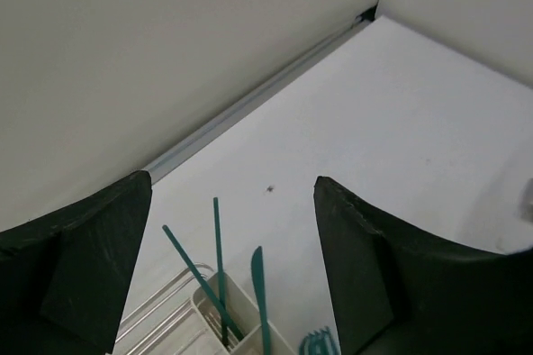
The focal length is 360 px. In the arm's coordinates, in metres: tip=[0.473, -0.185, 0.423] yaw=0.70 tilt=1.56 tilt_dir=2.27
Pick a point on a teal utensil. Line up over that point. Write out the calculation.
Teal utensil: at (257, 274)
Where the gripper would land: (253, 314)
Gap right in the picture ≈ 0.005 m
Gap up in the picture ≈ 0.019 m
Picture right, in the arm's axes = (cos(yaw), sin(yaw)) = (cos(0.70), sin(0.70)) = (0.765, 0.644)
Picture up, in the arm's axes = (-sin(yaw), cos(yaw)) = (-0.644, 0.765)
Move = gap right * picture right + gap up * picture up = 0.005 * (0.765, 0.644) + 0.019 * (-0.644, 0.765) = (-0.008, 0.018) m
New position = tip + move = (0.473, -0.185) + (-0.008, 0.018) = (0.465, -0.167) m
Distance to move = sqrt((-0.008)^2 + 0.018^2) = 0.01970 m
Lined up already (within 0.02 m)? 0.01970 < 0.02, so yes
